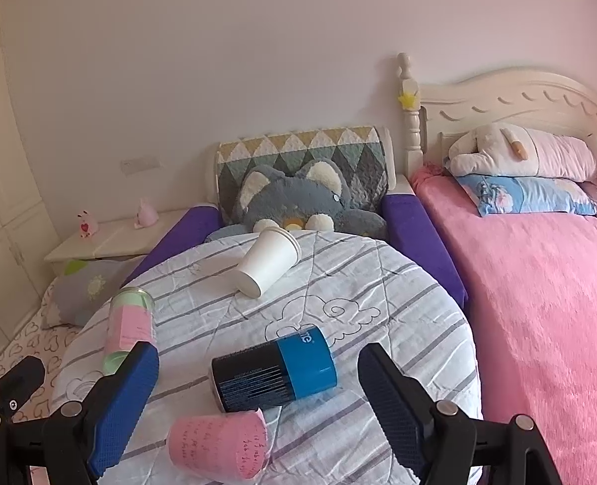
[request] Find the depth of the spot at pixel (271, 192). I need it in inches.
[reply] I'd estimate 39.4 in.
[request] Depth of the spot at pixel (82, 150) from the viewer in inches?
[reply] Roughly 50.8 in.
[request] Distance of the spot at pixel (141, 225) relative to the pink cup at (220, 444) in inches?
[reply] Estimated: 52.6 in.
